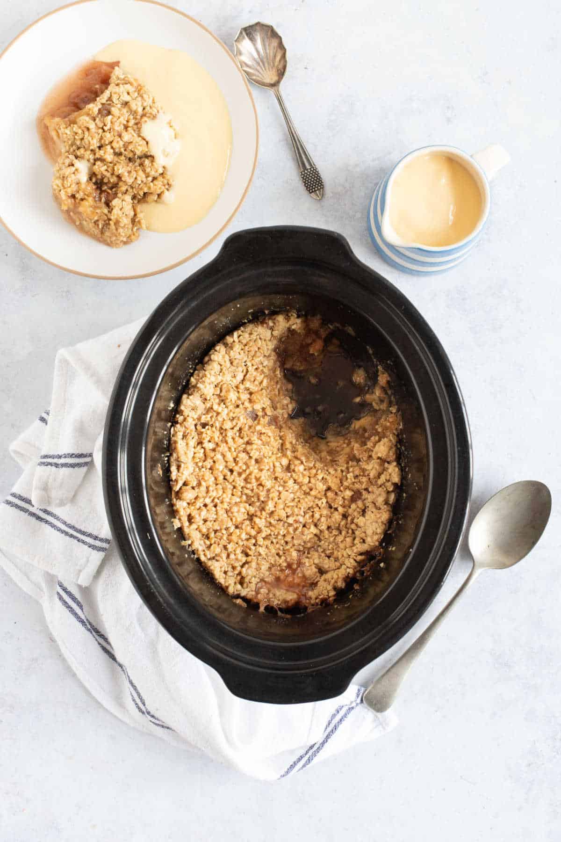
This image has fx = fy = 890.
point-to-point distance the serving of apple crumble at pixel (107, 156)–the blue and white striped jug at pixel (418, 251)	228 millimeters
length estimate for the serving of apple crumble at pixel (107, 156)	129 millimeters
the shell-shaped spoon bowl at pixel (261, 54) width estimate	36 millimeters
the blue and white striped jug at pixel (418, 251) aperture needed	79 millimeters
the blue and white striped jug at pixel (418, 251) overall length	115 millimeters
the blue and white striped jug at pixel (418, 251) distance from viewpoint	622 millimeters
